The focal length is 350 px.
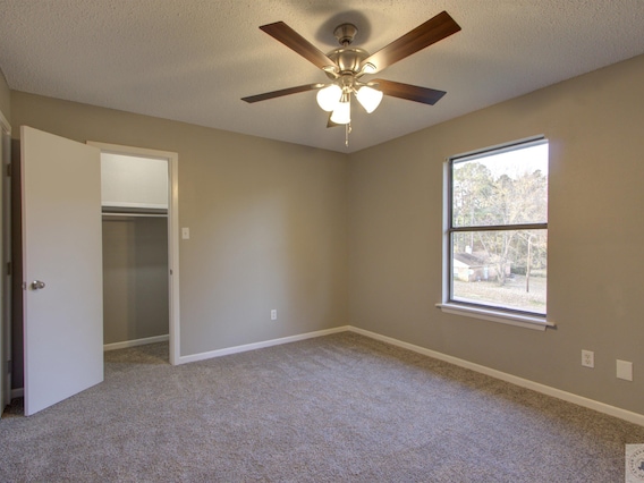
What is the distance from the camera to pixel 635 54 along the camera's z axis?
2.41 metres

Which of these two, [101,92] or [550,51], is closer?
[550,51]

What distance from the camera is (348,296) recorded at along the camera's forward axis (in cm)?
483

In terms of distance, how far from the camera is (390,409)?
8.40ft

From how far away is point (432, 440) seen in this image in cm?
218

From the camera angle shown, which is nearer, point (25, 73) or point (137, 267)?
point (25, 73)

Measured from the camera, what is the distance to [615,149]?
2.54 meters

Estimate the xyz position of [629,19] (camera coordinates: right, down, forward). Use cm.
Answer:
(171, -123, 203)

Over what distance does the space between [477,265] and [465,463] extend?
6.37 feet

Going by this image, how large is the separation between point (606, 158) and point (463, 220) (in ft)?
4.05

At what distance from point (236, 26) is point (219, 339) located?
9.66 feet

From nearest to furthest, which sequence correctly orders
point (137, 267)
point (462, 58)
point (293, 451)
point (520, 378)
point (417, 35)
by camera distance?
1. point (417, 35)
2. point (293, 451)
3. point (462, 58)
4. point (520, 378)
5. point (137, 267)

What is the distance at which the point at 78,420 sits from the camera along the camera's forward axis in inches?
92.0

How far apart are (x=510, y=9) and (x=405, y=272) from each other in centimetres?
265

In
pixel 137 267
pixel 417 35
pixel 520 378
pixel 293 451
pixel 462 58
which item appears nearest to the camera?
pixel 417 35

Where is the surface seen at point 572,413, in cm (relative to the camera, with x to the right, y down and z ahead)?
(176, 121, 255)

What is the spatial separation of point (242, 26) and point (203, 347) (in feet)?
9.72

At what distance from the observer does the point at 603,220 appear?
2.59m

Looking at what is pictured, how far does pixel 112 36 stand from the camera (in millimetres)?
2054

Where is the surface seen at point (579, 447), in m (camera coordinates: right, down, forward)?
(1.51, 1.21, 2.13)

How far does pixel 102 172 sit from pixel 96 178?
119 centimetres

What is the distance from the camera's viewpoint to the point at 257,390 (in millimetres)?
2853

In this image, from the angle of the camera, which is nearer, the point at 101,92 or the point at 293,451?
the point at 293,451
